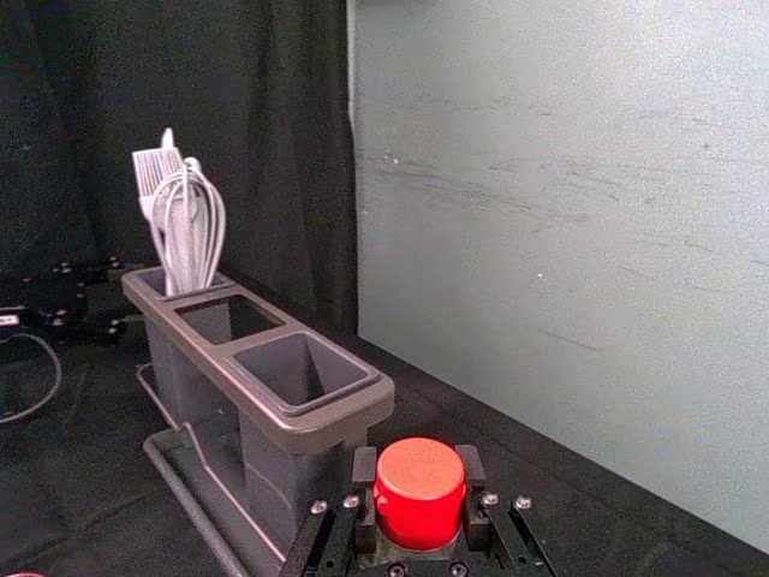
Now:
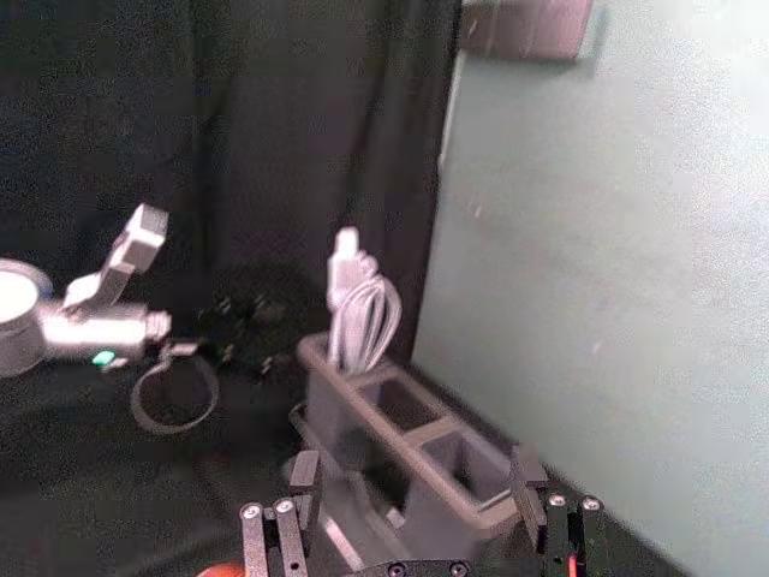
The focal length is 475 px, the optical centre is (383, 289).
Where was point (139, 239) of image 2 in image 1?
out of view
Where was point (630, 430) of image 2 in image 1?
[588, 363]
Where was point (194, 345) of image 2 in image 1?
[16, 314]
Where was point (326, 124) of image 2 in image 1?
[212, 87]
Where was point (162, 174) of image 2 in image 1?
[21, 159]
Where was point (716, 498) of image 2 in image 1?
[689, 417]
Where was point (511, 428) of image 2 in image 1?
[469, 390]
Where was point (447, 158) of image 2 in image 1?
[356, 107]
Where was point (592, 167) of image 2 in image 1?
[499, 80]
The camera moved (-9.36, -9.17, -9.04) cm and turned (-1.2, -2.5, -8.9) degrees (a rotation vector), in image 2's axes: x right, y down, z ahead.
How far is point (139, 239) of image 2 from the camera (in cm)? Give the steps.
In image 1: out of view, so can't triangulate
Depth by eye ≈ 39.0 cm
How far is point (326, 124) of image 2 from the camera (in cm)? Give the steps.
In image 1: (212, 87)
Lens distortion: small
Corrected for the turn = (212, 87) rotated by (1.2, 2.5, 8.9) degrees = (267, 55)
Disparity in y = 55 − 124 = -69 px
Pixels from centre = 55 − 289 = -234 px
Depth = (focal length × move down − pixels from centre × move ahead) / disparity = (475 × (-9.17) − (-234) × (-9.04)) / (-69) = (-4355.75 − 2115.36) / (-69) = -6471.11 / (-69) = 93.8 cm
